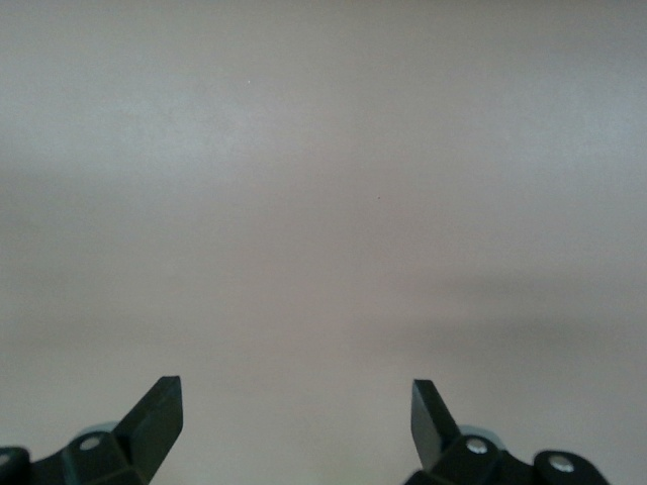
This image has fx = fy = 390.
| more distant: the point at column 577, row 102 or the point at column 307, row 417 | The point at column 307, row 417 |
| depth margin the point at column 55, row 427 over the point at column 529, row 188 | 10.3cm |
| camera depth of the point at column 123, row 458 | 10.7cm |
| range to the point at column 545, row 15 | 51.4cm |
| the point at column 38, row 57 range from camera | 55.5cm |
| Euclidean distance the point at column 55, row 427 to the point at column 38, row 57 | 58.9cm |
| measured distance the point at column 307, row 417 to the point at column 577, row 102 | 61.3cm |
